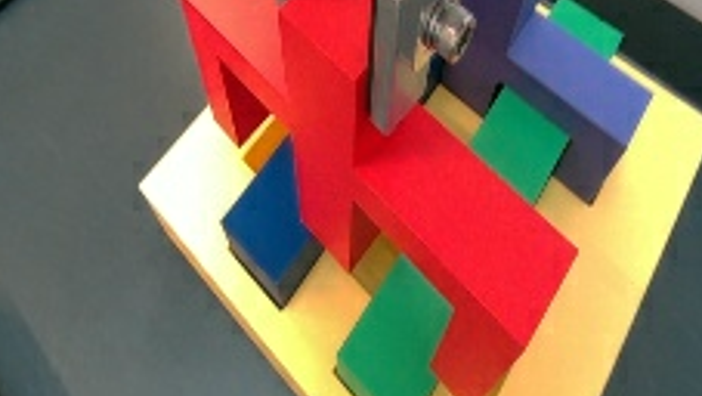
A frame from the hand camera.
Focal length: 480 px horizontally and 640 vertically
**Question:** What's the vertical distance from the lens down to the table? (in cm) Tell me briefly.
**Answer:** The camera is at 28.7 centimeters.

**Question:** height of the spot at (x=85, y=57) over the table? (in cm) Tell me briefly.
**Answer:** Its height is 0.0 centimeters.

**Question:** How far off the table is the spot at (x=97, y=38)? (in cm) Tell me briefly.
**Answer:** Its height is 0.0 centimeters.

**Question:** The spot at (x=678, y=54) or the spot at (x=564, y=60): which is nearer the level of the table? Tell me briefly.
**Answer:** It's the spot at (x=678, y=54).

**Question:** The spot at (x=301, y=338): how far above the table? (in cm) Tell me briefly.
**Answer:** Its height is 5.4 centimeters.

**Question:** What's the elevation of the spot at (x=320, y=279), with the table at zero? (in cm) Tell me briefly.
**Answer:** Its height is 5.3 centimeters.

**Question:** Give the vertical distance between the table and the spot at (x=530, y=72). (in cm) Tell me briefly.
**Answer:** It's 9.6 centimeters up.

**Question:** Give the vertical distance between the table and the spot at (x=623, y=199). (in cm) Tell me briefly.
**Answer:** Its height is 5.4 centimeters.

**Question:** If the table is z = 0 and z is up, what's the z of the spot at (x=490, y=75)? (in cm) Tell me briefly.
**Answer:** It's 7.9 centimeters up.

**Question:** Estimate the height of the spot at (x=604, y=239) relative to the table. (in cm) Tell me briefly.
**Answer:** It's 5.4 centimeters up.

